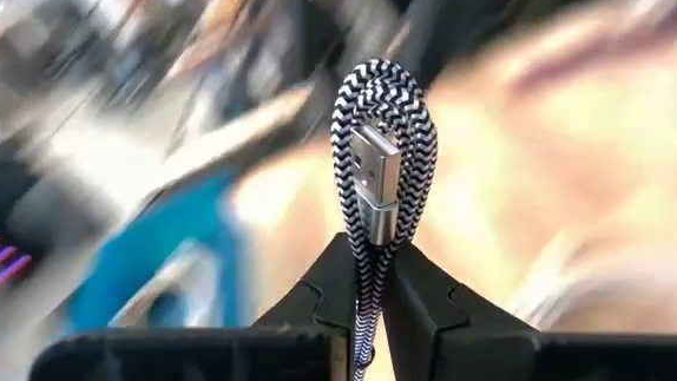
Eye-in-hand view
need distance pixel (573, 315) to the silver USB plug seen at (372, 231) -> It comes to 23.2 centimeters.
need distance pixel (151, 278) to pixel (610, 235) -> It comes to 52.9 centimeters.
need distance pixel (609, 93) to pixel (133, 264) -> It comes to 59.8 centimeters.
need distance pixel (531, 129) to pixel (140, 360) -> It comes to 41.3 centimeters.
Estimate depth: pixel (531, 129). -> Approximately 38.1 centimeters.
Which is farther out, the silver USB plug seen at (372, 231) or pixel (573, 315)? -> Pixel (573, 315) is further.
